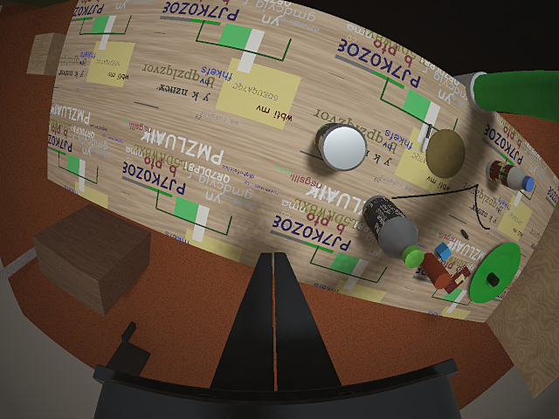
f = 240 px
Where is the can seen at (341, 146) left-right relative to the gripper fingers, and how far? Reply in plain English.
Around 3.6 in to the right.
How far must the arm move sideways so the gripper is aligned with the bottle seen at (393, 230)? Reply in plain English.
Something like 7.0 in to the right.
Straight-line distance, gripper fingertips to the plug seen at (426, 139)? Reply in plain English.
Roughly 16.9 in.
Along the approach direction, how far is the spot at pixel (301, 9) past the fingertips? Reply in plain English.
15.7 in in the pointing direction.
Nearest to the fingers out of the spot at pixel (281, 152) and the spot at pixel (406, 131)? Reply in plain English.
Go with the spot at pixel (281, 152).
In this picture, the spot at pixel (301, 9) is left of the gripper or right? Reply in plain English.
Right, I think.
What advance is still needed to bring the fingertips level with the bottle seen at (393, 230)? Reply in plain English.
The bottle seen at (393, 230) is 6.7 in ahead.
